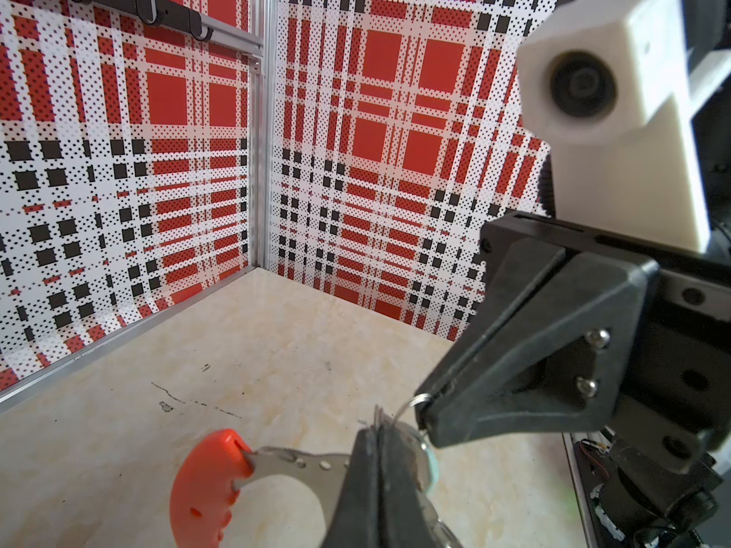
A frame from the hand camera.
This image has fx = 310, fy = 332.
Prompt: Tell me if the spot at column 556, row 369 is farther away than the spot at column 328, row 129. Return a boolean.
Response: false

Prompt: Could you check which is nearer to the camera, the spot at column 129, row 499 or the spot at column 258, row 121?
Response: the spot at column 129, row 499

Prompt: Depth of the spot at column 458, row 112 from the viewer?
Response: 560 millimetres

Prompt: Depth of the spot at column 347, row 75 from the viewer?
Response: 607 millimetres

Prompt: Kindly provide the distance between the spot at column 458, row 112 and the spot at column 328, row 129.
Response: 270 millimetres

